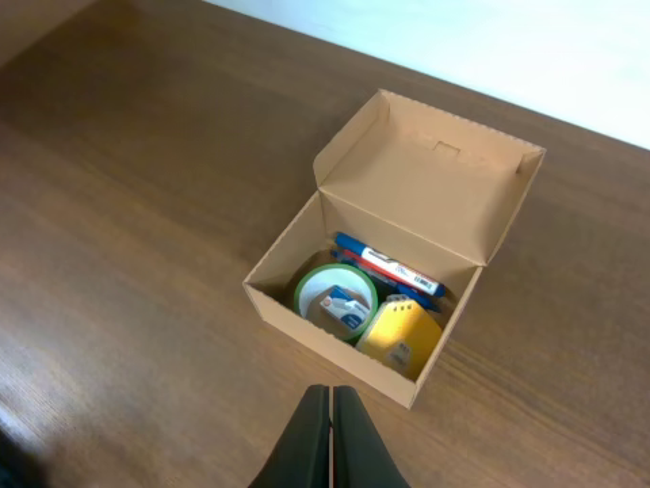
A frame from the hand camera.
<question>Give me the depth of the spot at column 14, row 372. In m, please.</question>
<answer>~0.515 meters.</answer>
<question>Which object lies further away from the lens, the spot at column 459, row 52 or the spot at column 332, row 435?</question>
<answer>The spot at column 459, row 52.</answer>
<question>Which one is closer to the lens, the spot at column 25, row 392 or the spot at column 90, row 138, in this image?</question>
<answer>The spot at column 25, row 392.</answer>
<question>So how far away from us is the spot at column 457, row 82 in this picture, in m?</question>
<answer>~0.701 meters.</answer>
